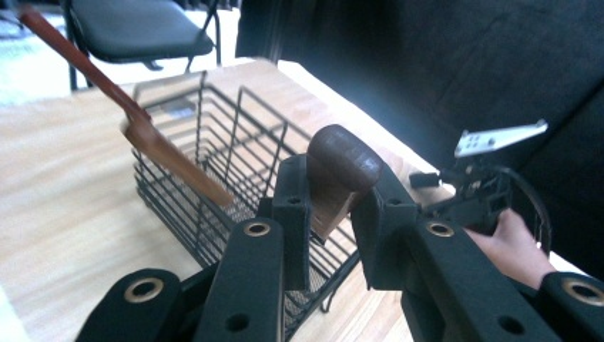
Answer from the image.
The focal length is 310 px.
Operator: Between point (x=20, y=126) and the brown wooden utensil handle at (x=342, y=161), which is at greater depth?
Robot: Point (x=20, y=126)
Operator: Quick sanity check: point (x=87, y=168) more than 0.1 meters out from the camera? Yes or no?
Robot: Yes
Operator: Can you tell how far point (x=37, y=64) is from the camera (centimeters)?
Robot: 136.7 centimeters
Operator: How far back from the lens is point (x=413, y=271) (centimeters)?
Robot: 7.2 centimeters
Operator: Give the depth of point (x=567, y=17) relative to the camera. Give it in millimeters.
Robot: 879 millimeters
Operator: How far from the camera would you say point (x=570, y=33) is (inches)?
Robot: 34.7 inches
